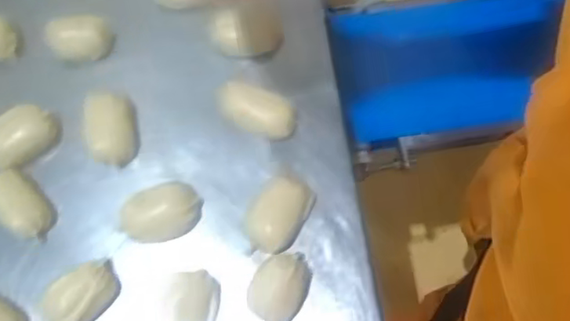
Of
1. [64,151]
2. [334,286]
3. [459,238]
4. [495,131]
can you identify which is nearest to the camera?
[334,286]

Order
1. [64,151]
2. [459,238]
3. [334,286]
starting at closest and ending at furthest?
1. [334,286]
2. [64,151]
3. [459,238]

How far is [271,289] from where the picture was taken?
49.6cm

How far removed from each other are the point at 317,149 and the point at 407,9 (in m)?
0.240

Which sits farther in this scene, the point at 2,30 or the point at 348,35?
the point at 348,35

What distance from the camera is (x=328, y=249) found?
1.699ft

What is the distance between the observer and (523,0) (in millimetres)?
695

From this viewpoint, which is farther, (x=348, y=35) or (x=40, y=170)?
(x=348, y=35)

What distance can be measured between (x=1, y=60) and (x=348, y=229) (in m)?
0.354

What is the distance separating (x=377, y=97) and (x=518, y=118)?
155 mm

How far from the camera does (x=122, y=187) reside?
0.564 meters

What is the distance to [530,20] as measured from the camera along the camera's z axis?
0.684 meters

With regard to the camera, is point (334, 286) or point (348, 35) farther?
point (348, 35)

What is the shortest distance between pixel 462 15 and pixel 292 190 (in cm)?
33.0

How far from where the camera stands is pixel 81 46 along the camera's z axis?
57.7 cm

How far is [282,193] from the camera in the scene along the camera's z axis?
1.678 feet

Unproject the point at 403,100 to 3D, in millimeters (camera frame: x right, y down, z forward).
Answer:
(130, -65, 660)

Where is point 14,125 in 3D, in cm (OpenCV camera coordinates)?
(-23.8, -3.0, 54.9)

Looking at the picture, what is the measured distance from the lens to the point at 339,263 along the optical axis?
517 mm

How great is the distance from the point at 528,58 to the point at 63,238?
0.519 meters

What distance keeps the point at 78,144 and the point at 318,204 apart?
0.750 ft

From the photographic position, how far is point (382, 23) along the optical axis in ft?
2.259

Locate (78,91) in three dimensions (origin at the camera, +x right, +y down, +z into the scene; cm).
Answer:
(-19.6, -6.5, 58.9)
